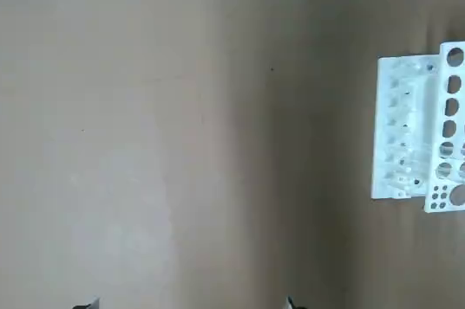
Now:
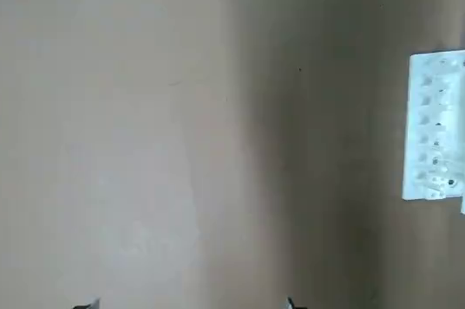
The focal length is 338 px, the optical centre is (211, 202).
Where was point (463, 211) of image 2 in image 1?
[426, 210]
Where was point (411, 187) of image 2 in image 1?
[380, 186]
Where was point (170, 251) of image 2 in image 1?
[144, 250]
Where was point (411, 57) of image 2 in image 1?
[379, 60]
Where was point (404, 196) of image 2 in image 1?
[373, 196]
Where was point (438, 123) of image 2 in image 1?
[404, 124]
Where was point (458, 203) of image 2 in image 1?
[422, 202]
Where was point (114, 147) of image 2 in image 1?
[87, 146]
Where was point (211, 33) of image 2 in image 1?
[184, 32]
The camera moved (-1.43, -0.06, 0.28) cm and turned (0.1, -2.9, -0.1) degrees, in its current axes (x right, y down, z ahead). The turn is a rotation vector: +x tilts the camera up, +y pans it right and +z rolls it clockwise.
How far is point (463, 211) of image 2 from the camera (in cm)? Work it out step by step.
In image 1: (426, 210)
Lens distortion: small
Corrected for the turn = (426, 210) rotated by (-0.1, 2.9, 0.1) degrees = (451, 211)
Parallax in x = 451 - 463 = -12 px
Pixels from centre = 451 - 211 = 240 px
Depth = (focal length * move right - pixels from centre * move ahead) / parallax = (338 * (-1.43) - 240 * 0.28) / (-12) = (-483.34 - 67.2) / (-12) = -550.54 / (-12) = 45.9 cm
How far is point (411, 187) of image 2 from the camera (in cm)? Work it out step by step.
In image 1: (380, 186)
Lens distortion: small
Corrected for the turn = (380, 186) rotated by (-0.1, 2.9, 0.1) degrees = (402, 186)
Parallax in x = 402 - 411 = -9 px, too small to triangulate
Depth by eye ≈ 53.5 cm
